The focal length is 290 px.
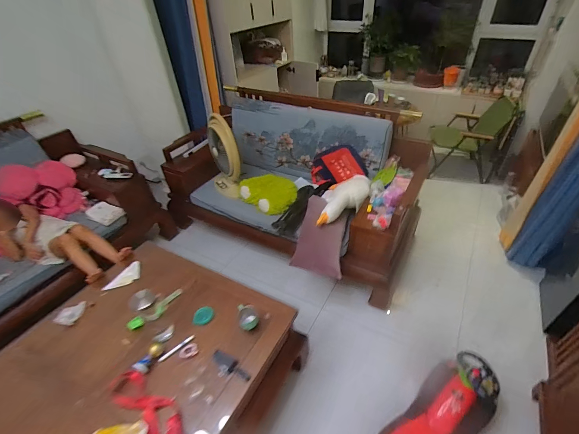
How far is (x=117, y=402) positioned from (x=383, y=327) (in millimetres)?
1340

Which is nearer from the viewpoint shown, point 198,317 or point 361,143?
point 198,317

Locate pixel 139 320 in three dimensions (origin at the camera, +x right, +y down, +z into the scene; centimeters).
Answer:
(-61.3, 42.9, 123.3)

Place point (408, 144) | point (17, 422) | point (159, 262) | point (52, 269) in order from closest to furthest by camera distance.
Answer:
point (17, 422) → point (159, 262) → point (52, 269) → point (408, 144)

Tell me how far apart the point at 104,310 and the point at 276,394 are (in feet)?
2.788

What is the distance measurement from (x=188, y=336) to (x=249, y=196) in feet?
3.249

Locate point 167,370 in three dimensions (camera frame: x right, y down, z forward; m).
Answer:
(-0.459, 0.582, 1.125)

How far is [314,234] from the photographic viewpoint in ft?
5.443

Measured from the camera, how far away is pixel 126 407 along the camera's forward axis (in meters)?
1.048

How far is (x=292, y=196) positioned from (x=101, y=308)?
3.843 feet

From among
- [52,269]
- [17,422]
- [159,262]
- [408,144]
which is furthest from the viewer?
[408,144]

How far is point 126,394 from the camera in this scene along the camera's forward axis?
1.052 m

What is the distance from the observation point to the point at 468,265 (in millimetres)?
1927

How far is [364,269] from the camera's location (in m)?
1.635

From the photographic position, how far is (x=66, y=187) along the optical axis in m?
1.892

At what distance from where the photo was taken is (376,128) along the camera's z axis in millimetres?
1822

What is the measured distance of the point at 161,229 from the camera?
2.244m

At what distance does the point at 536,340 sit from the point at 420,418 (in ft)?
3.081

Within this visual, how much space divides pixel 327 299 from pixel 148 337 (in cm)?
107.3

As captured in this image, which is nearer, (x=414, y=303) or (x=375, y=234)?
(x=375, y=234)

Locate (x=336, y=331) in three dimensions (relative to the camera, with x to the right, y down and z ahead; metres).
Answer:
(0.294, 0.698, 1.757)

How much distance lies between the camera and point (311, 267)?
1.530 meters

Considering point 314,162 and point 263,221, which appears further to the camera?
point 314,162
